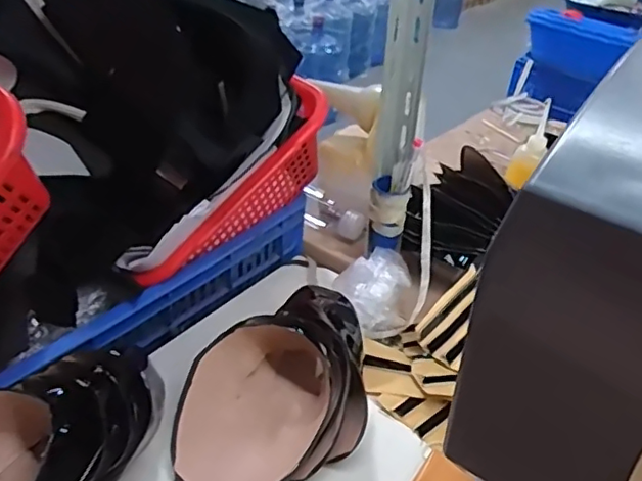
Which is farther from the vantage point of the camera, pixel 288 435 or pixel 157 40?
pixel 157 40

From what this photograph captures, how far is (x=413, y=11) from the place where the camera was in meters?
0.62

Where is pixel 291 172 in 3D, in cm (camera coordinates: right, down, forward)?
(-3.3, -8.1, 74.5)

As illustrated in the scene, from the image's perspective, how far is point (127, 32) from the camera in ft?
2.19

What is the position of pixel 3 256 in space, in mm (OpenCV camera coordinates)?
(-287, 18, 561)

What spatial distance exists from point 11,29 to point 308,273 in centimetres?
42.9

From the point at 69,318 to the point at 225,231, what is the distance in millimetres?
190

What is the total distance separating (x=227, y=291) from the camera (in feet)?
2.48

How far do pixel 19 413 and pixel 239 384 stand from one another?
19.0cm

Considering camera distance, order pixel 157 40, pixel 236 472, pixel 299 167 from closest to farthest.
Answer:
pixel 236 472 < pixel 157 40 < pixel 299 167

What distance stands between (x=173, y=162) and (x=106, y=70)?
0.385 feet

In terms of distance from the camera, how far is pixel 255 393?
0.58m

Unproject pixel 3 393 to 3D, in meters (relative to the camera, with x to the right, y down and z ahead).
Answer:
(-0.257, 0.128, 0.492)

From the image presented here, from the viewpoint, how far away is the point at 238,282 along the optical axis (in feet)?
2.52

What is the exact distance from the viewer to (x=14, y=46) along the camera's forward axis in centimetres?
69.6

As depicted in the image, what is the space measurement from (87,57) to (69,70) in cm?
3.0

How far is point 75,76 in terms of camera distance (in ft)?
2.33

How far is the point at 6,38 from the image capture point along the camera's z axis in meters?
0.69

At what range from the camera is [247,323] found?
0.59 metres

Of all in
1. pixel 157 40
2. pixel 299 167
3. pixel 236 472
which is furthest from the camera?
pixel 299 167

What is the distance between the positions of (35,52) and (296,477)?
540 millimetres

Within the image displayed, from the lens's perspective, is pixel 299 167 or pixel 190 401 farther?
pixel 299 167
